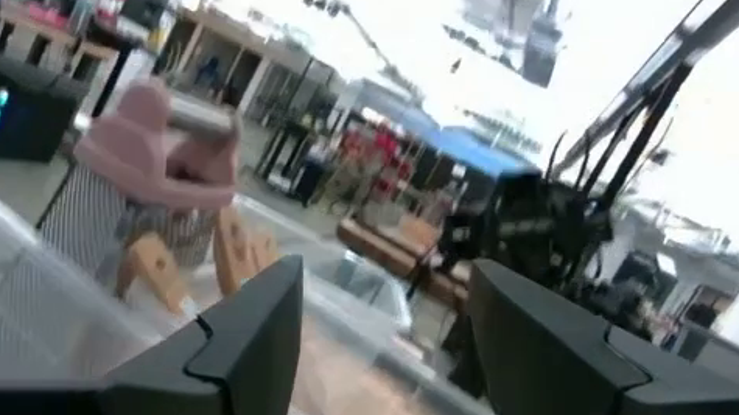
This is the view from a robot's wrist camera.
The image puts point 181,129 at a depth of 0.37 m.
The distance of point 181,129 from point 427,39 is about 5.13 m.
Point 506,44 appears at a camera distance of 4.94 m.
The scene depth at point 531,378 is 0.08 m.
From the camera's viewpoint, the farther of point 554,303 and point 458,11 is point 458,11.
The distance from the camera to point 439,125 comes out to 5.08 m.
